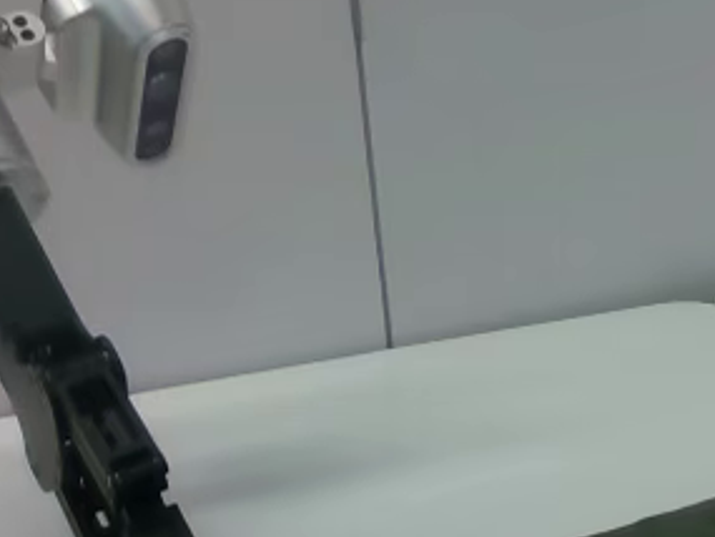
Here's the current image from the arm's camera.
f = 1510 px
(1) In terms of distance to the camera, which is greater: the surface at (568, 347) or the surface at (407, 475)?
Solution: Comparing the surface at (568, 347) with the surface at (407, 475), the object at greater depth is the surface at (568, 347).
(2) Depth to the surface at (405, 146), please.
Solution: Judging by eye, the surface at (405, 146) is 89.2cm from the camera.
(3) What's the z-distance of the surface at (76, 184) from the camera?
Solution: The surface at (76, 184) lies at roughly 84.3cm from the camera.
